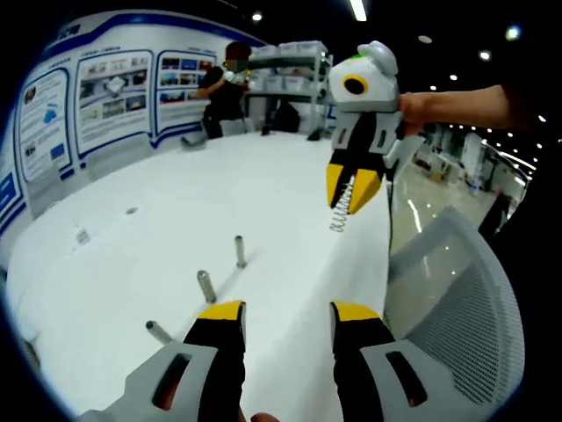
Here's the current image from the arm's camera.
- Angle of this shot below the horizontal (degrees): 31
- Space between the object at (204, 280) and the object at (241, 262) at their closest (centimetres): 7
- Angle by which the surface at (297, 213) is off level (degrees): 0
